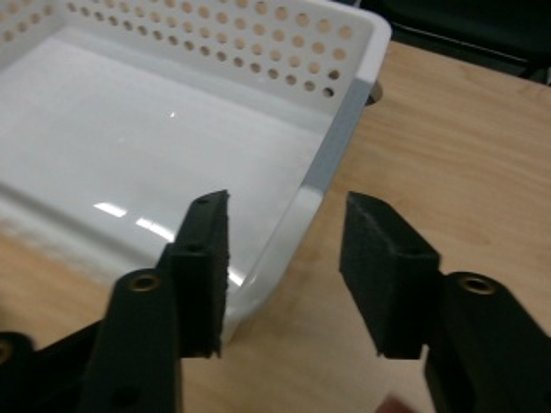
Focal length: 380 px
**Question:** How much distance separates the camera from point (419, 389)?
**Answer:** About 19.3cm

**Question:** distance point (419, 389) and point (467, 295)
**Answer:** About 15.2cm

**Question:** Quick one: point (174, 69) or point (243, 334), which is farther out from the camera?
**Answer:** Point (174, 69)

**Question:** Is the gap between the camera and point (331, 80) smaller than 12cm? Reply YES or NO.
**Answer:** NO

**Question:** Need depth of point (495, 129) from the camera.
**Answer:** About 30.9cm

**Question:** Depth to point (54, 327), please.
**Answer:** About 18.8cm

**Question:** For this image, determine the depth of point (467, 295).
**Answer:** About 6.8cm

